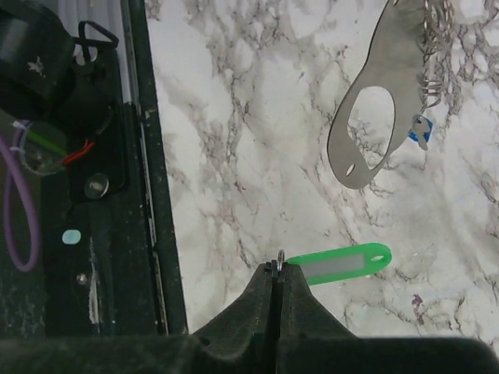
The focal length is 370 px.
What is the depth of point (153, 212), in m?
0.386
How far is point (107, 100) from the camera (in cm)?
40.9
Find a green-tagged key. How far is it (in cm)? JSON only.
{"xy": [342, 264], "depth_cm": 14.8}
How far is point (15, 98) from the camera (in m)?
0.317
